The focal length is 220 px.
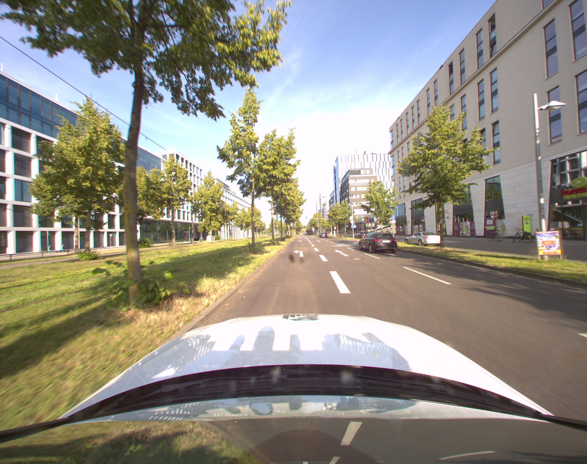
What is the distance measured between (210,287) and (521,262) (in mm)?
11203

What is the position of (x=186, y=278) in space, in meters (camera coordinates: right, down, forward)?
(-3.62, 1.53, 7.18)

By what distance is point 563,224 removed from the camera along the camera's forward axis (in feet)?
67.2

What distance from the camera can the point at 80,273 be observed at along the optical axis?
376 inches

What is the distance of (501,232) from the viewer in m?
20.5

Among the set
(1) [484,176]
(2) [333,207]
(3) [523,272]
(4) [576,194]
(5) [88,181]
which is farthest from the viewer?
(2) [333,207]

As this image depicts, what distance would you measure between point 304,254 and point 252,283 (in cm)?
876

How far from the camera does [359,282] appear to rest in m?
6.53

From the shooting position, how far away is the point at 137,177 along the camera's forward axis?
4.38 metres

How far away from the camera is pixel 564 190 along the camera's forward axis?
1815 centimetres

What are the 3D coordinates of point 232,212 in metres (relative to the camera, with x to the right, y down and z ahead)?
(-12.94, -3.55, 43.80)

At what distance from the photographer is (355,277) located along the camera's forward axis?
724 centimetres

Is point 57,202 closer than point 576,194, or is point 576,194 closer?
point 576,194

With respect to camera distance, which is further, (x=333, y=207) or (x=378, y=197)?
(x=333, y=207)

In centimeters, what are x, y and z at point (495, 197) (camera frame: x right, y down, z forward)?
(2222, -371, 2470)

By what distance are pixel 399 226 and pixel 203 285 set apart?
1998 inches

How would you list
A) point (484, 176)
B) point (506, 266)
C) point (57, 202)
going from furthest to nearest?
point (484, 176) → point (57, 202) → point (506, 266)

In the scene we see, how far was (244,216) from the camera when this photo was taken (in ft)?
179

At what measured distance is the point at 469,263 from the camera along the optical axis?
379 inches

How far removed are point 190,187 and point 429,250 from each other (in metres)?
24.9

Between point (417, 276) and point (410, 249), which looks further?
point (410, 249)

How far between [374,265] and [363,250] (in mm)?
8219

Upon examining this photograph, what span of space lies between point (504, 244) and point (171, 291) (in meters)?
23.3
